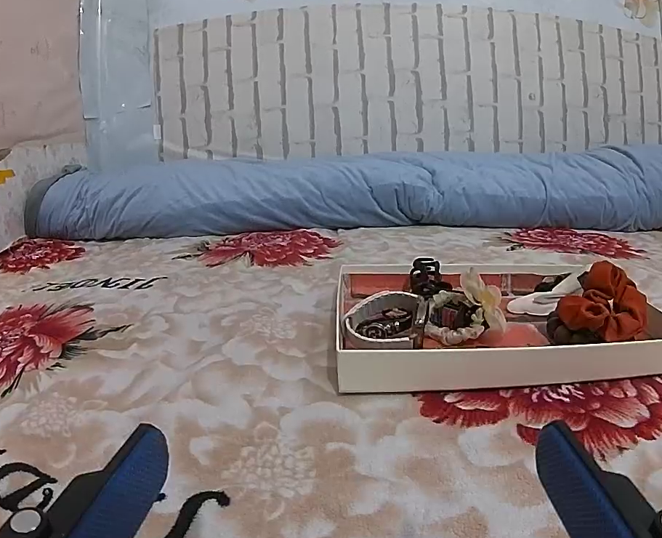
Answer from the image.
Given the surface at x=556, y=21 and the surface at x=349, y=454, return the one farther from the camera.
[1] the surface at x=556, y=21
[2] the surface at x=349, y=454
1
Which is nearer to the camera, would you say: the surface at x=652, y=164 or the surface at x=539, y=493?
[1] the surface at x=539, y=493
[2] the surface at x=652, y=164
1
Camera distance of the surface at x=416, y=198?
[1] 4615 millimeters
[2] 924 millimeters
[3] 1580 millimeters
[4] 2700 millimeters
2
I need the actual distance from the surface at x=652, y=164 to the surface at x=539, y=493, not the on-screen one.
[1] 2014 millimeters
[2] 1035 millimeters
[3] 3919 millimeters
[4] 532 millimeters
2
